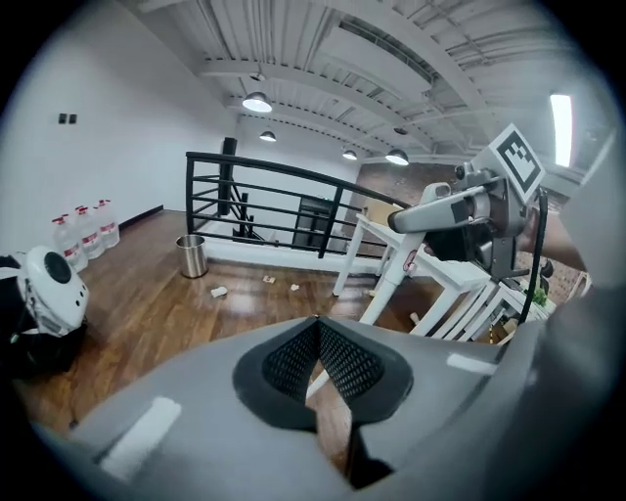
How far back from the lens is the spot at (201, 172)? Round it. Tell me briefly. In camera coordinates, the spot at (201, 172) has a depth of 306 cm.
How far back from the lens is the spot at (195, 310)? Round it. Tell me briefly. In camera coordinates, the spot at (195, 310) has a depth of 80 cm.
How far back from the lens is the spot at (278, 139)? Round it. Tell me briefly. In camera coordinates, the spot at (278, 139) has a depth of 511 cm.
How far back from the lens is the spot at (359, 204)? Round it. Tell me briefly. In camera coordinates, the spot at (359, 204) has a depth of 629 cm.
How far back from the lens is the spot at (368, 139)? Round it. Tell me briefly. In camera coordinates, the spot at (368, 139) has a depth of 424 cm.
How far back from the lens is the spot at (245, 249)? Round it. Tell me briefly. In camera coordinates, the spot at (245, 249) has a depth of 148 cm.
